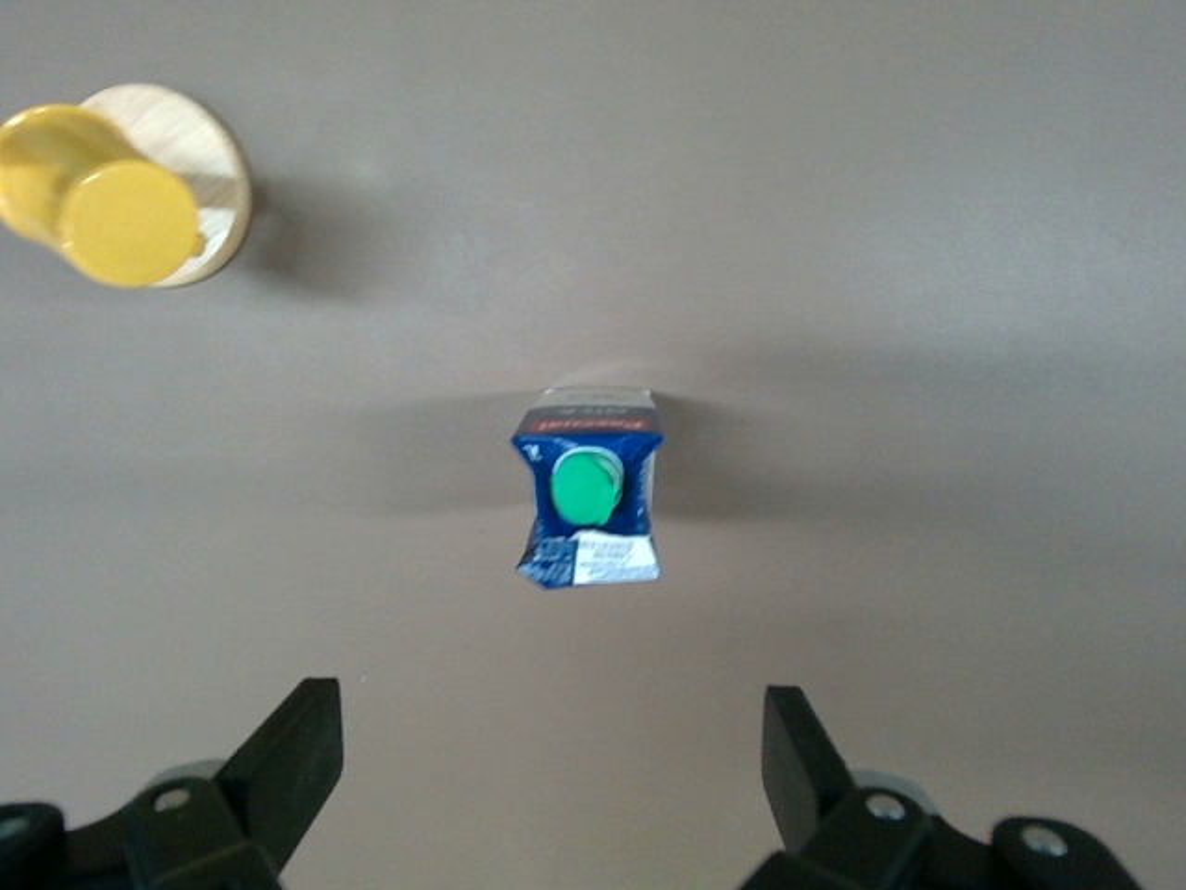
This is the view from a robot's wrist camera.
Input: Width of the green cap please. Report lengths in inches. Return JSON.
Output: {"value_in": 1.2}
